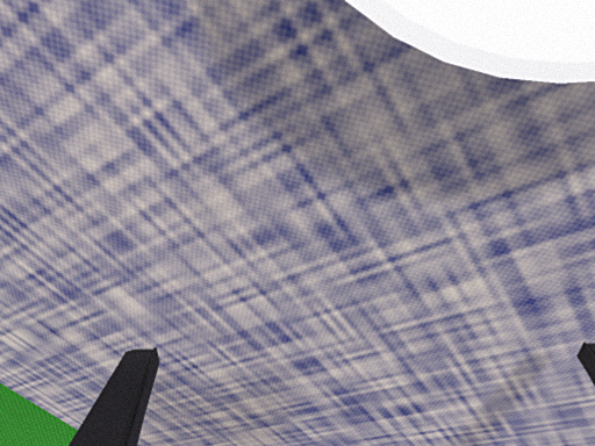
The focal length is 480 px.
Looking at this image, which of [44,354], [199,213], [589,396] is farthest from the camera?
[44,354]

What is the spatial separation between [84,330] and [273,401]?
0.235ft

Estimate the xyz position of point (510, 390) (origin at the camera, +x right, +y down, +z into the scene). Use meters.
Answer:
(0.068, 0.054, 0.152)

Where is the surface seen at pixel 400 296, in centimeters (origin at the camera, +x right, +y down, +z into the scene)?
(2.8, 2.0, 13.0)

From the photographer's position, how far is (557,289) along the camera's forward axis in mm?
121

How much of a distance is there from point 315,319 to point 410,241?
0.136 ft

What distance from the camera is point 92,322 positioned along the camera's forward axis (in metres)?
0.16

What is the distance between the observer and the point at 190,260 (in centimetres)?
13.2

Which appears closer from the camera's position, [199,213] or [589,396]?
[199,213]

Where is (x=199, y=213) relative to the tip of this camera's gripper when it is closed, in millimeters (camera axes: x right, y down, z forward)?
(-43, -34, 2)

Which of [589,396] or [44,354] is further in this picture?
[44,354]

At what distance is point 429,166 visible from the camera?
4.03 inches

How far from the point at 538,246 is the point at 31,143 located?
0.402ft

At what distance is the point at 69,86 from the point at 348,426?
0.491ft

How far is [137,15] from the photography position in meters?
0.09

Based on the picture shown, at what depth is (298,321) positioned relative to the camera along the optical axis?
14.3 cm

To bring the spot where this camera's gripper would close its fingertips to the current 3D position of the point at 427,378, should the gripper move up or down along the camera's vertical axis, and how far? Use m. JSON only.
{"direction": "down", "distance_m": 0.018}

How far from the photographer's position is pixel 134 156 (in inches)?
4.37

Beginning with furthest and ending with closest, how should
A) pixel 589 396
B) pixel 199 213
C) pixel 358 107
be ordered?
pixel 589 396 → pixel 199 213 → pixel 358 107

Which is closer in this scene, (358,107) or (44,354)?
(358,107)

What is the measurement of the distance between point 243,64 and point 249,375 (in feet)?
0.37

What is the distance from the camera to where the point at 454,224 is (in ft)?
0.37

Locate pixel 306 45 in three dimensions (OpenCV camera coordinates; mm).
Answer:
(2, -33, 89)

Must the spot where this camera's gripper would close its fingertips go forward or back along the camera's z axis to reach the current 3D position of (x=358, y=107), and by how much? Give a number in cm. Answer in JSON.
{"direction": "back", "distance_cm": 2.2}

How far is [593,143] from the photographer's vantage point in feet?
0.31

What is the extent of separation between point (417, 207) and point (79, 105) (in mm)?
79

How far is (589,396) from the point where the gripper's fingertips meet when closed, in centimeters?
8.3
